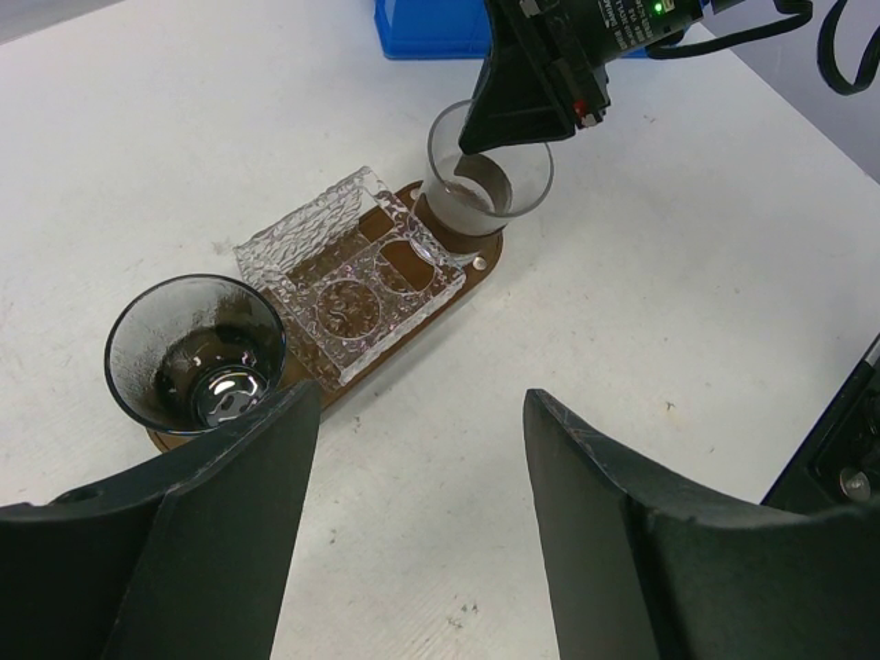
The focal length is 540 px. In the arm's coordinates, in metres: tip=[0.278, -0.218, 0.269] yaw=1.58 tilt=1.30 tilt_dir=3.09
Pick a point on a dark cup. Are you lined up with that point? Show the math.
Dark cup: at (194, 356)
Where the gripper would land, going straight down: (355, 498)
Gap right in the image ≈ -0.102 m
Gap up in the image ≈ 0.066 m
Image right, in the arm's axes = (cos(yaw), sin(yaw)) = (cos(1.58), sin(1.58)) = (-0.009, 1.000)
Image up, in the arm's axes = (-sin(yaw), cos(yaw)) = (-1.000, -0.009)
Move = gap right × image right + gap up × image up = -0.102 × (-0.009, 1.000) + 0.066 × (-1.000, -0.009) = (-0.065, -0.103) m
Goal = tip + move = (0.278, -0.218) + (-0.065, -0.103) = (0.213, -0.321) m
Length of the move = √((-0.065)² + (-0.103)²) = 0.122 m
Lined up (within 0.02 m)? 0.122 ≥ 0.02, so no
